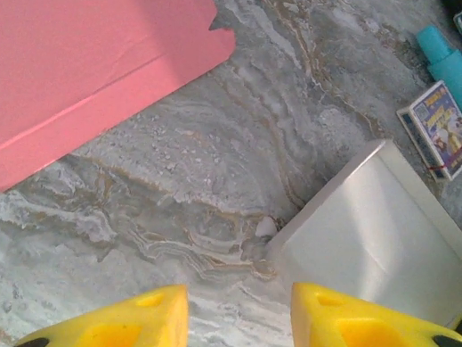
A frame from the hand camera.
Operator: what's the x/y/z offset of the teal tube from the fingertips in millimeters? camera axes: x right, y down, z forward
Robot: (219, -141, 260)
